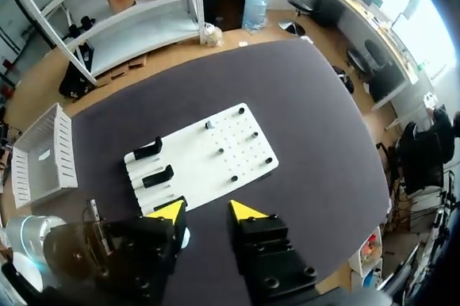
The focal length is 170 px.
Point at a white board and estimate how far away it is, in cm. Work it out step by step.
Location: (204, 171)
Edge pixels: (184, 128), (216, 198)
Apparent size = sqrt((216 - 184)^2 + (198 - 128)^2) = 77 px
Actual size ≈ 15.7 cm
Distance from the camera = focal length * actual size / apparent size = 170 * 15.7 / 77 = 34.7 cm
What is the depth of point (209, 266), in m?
0.27
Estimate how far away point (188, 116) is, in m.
0.37
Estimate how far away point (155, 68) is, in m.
1.33
